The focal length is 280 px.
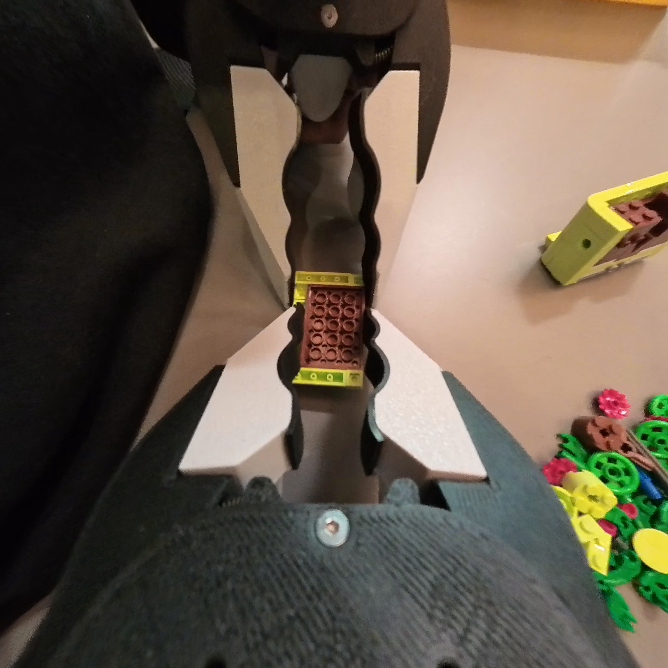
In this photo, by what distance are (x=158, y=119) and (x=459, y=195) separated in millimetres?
184

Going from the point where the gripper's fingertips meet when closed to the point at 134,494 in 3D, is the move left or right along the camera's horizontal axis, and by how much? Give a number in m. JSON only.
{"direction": "left", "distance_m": 0.041}

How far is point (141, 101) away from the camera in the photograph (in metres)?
0.14

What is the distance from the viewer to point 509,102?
214mm

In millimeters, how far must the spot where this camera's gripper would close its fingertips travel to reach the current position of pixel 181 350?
88

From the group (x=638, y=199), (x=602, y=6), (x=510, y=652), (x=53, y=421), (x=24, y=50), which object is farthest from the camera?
(x=602, y=6)

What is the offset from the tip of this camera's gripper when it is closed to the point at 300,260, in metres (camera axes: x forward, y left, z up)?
(0.021, 0.021, 0.031)

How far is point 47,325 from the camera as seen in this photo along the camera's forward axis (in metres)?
0.11

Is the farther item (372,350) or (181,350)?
(181,350)

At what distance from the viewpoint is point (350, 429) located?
14.4cm

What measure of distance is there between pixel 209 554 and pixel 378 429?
0.04 m

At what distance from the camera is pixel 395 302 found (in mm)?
166

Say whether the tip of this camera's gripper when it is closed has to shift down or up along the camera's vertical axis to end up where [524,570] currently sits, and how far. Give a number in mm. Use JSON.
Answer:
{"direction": "down", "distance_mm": 52}

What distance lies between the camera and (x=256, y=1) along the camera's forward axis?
3.65 inches

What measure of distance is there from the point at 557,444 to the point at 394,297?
113 mm

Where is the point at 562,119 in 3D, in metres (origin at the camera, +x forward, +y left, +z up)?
(0.209, -0.170, 0.160)

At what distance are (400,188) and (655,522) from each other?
0.629 ft

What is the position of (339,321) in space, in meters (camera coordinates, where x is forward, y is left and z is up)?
(0.149, -0.003, 0.007)

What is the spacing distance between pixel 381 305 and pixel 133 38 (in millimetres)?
176

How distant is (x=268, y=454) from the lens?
67mm

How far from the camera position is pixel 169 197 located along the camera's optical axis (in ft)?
0.49

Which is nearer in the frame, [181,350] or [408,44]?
[408,44]

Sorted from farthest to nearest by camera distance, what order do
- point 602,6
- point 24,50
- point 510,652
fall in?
point 602,6, point 24,50, point 510,652

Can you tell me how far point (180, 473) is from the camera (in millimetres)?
62

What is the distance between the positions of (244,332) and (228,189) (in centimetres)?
10.3

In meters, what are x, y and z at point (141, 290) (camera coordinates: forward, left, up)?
(0.139, 0.095, 0.022)

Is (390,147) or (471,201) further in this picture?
(471,201)
